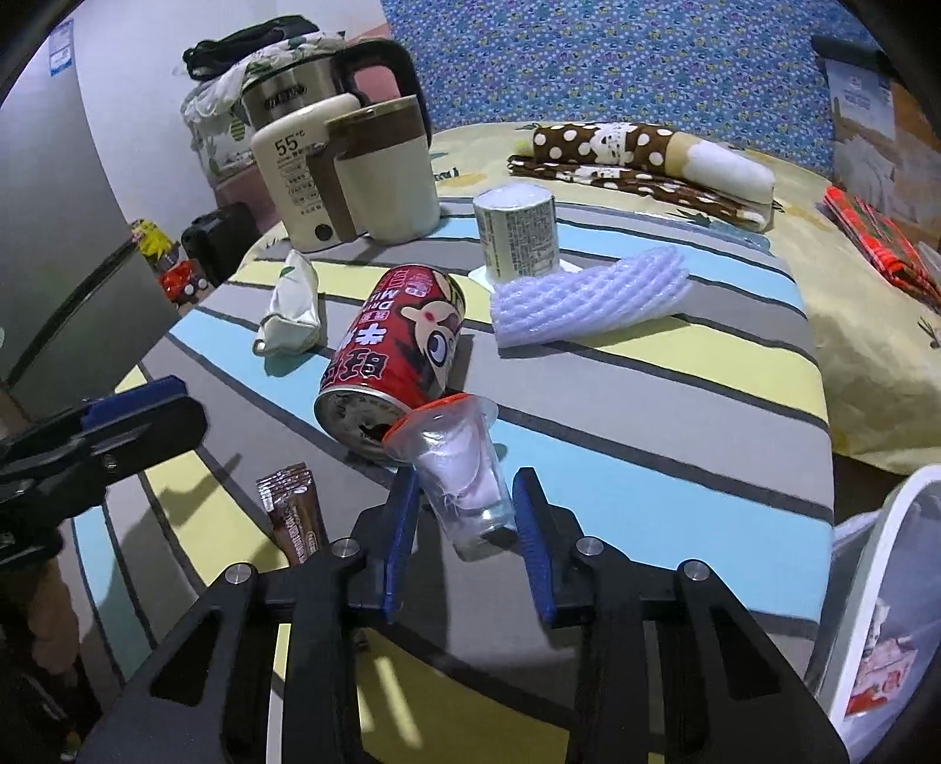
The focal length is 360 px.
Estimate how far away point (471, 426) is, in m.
0.12
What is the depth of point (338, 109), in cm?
26.3
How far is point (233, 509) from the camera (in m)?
0.15
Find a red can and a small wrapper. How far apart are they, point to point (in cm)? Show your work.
Red can: at (390, 364), depth ≈ 13.2 cm
Small wrapper: at (289, 492), depth ≈ 14.6 cm
Offset across the image ≈ 7.6 cm
Depth offset = 14.6 - 13.2 = 1.4 cm
Total distance = √(offset across the image² + depth offset²) = √(7.6² + 1.4²) = 7.7 cm
